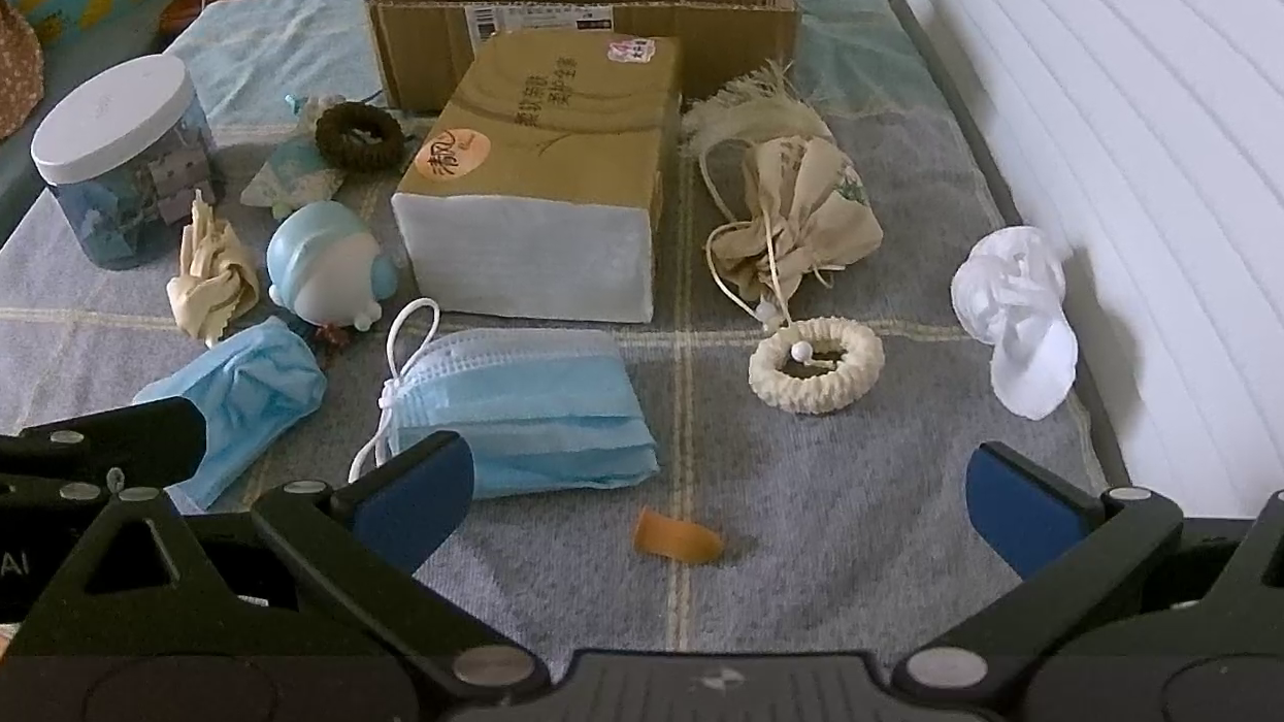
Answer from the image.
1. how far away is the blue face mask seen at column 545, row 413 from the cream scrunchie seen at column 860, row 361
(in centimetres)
~11 centimetres
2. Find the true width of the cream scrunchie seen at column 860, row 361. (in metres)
~0.05 metres
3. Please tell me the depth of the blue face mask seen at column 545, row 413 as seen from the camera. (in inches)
~9 inches
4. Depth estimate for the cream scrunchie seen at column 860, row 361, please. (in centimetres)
~26 centimetres
